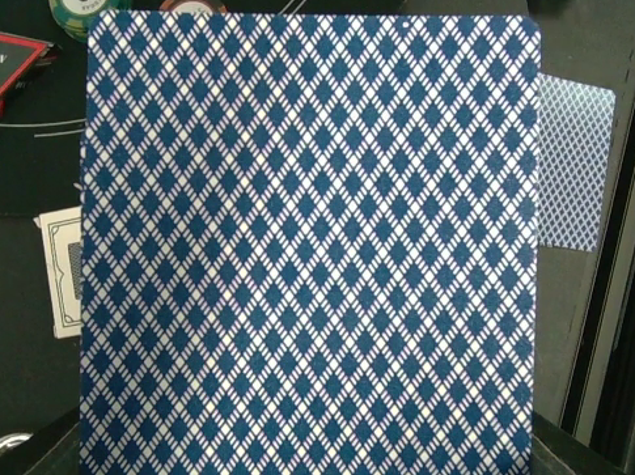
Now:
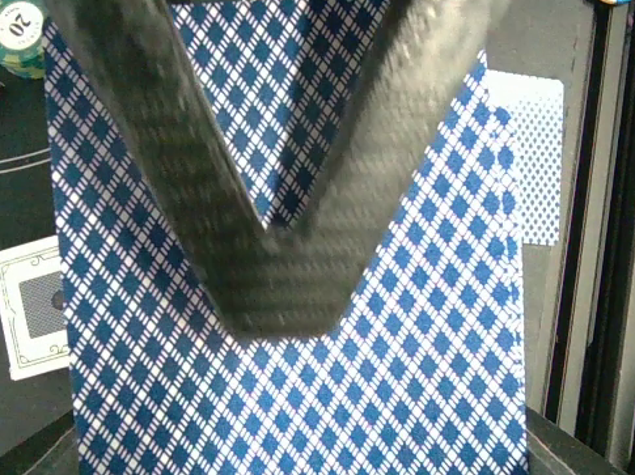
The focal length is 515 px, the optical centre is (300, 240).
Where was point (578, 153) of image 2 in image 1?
[620, 163]
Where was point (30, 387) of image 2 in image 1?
[72, 347]
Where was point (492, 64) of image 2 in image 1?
[548, 69]
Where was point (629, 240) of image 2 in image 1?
out of view
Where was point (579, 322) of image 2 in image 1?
[606, 328]
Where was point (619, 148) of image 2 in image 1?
out of view
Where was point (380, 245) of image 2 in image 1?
moved
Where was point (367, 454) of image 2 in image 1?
moved
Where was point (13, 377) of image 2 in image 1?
[56, 335]
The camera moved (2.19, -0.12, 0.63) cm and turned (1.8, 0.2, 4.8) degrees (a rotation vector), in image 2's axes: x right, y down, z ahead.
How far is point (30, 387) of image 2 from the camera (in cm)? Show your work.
Same point in image 1: (72, 347)
Lens distortion: small
Corrected for the turn = (72, 347) rotated by (-1.8, -0.2, -4.8) degrees = (79, 383)
Disparity in x = 79 - 30 = 49 px
Pixels from centre = 79 - 300 = -221 px
Depth = (focal length · move right - pixels from centre · move ahead) / disparity = (515 · 2.19 - (-221) · 0.63) / 49 = (1127.85 - (-139.23)) / 49 = 1267.08 / 49 = 25.9 cm
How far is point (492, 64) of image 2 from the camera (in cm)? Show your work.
Same point in image 1: (548, 69)
Lens distortion: small
Corrected for the turn = (548, 69) rotated by (-1.8, -0.2, -4.8) degrees = (529, 67)
Disparity in x = 529 - 492 = 37 px
Pixels from centre = 529 - 300 = 229 px
Depth = (focal length · move right - pixels from centre · move ahead) / disparity = (515 · 2.19 - 229 · 0.63) / 37 = (1127.85 - 144.27) / 37 = 983.58 / 37 = 26.6 cm
